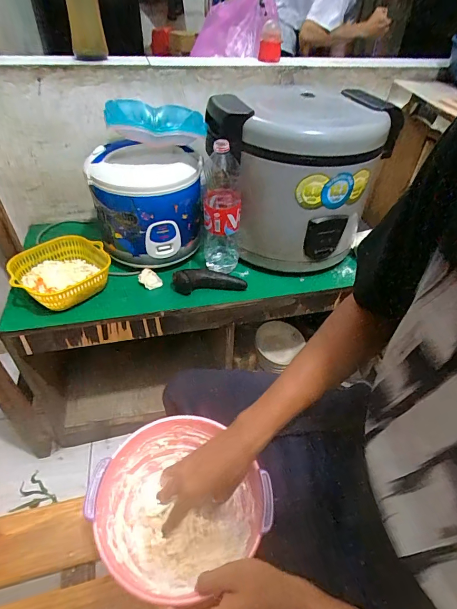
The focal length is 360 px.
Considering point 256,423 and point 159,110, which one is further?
point 159,110

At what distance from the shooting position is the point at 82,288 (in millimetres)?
759

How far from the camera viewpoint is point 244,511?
48.9cm

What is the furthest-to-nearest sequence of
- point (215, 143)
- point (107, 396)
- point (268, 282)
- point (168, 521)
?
point (107, 396) > point (268, 282) > point (215, 143) > point (168, 521)

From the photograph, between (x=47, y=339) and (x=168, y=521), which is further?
(x=47, y=339)

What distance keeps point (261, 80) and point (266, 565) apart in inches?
40.05

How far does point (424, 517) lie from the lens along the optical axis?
32.8cm

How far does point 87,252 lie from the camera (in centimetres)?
87.7

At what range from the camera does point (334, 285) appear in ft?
2.920

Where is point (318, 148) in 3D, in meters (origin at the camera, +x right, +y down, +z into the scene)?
(0.176, -0.307, 0.703)

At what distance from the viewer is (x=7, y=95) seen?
823mm

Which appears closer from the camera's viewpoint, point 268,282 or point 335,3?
point 268,282

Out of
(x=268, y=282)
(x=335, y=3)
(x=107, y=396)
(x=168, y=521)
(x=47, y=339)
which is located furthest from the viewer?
(x=335, y=3)

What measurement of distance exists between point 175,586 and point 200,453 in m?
0.150

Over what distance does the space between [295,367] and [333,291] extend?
466 mm

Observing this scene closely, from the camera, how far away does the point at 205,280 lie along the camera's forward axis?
32.77 inches

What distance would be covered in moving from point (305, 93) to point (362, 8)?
97.8 centimetres

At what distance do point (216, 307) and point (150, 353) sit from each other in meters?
0.358

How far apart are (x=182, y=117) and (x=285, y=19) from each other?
3.371 ft

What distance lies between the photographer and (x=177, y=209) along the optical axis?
2.588 feet

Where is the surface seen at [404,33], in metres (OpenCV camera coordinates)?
(0.673, -1.038, 1.372)

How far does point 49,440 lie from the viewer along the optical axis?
104.9 centimetres

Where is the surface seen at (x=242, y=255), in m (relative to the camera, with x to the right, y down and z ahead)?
(0.035, -0.124, 0.905)
